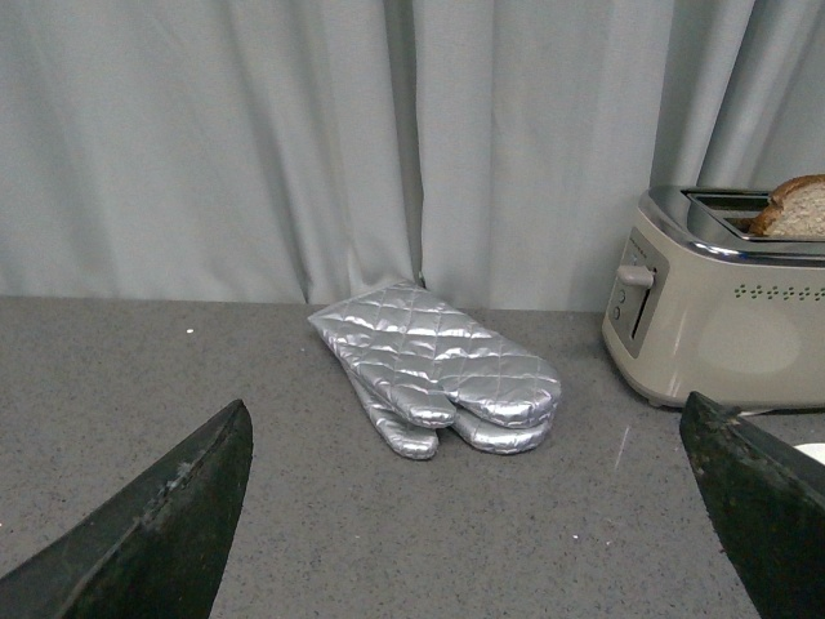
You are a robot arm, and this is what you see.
the toaster @ (714, 312) camera range: 445 mm
the toaster @ (714, 312) left/right of gripper: Right
